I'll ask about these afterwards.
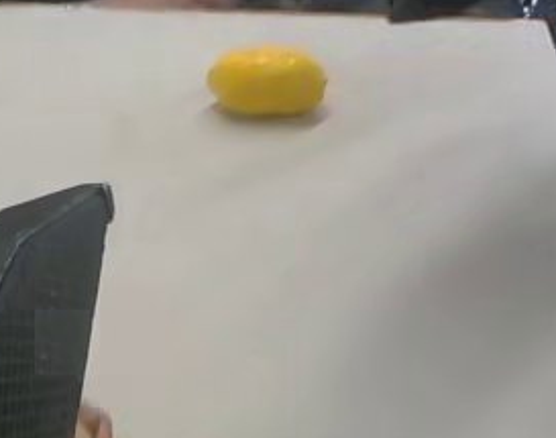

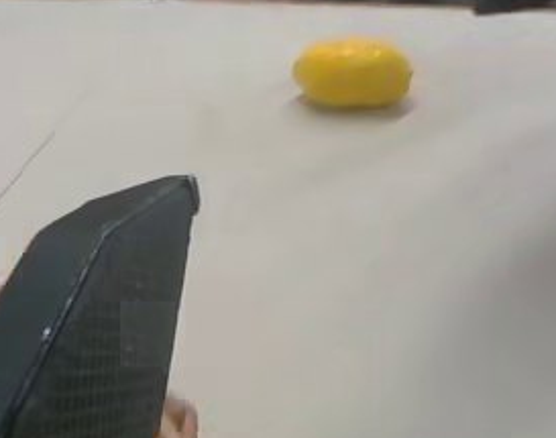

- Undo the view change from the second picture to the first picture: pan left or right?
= left
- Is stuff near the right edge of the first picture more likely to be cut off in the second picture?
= yes
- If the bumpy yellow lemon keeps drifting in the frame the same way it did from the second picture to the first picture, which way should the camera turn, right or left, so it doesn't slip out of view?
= left
